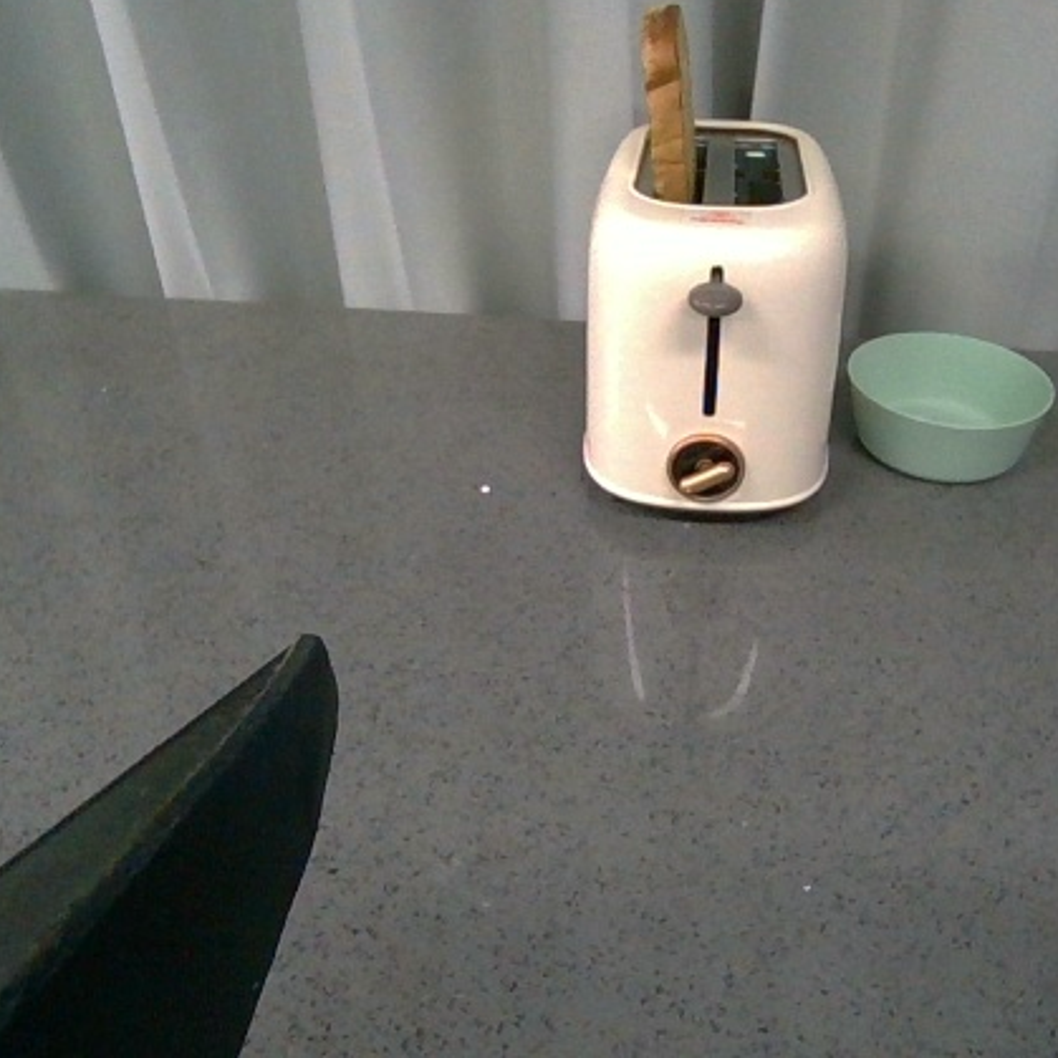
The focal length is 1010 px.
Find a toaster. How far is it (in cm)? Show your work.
Location: (720, 289)
Edges: (590, 312), (840, 320)
Apparent span = √((840 - 590)² + (320 - 312)²) = 250 px
Actual span ≈ 12.1 cm
Distance = focal length × actual span / apparent span = 1010 × 12.1 / 250 = 48.9 cm
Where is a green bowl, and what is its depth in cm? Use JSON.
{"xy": [933, 390], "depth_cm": 65.3}
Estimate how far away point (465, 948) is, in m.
0.334
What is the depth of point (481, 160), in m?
0.731
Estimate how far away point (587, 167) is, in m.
0.699
